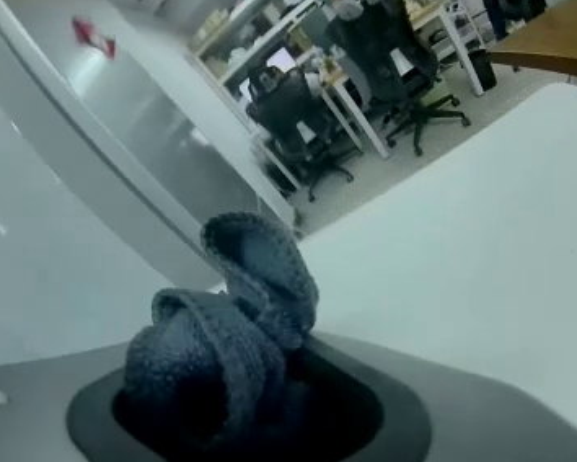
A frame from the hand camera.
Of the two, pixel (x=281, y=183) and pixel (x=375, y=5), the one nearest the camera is pixel (x=375, y=5).
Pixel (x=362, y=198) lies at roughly 162 cm from the camera.
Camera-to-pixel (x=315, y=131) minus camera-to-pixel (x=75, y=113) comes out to 142 cm.
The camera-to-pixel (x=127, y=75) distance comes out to 50 cm.
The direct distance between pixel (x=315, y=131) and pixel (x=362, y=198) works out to 60 cm.
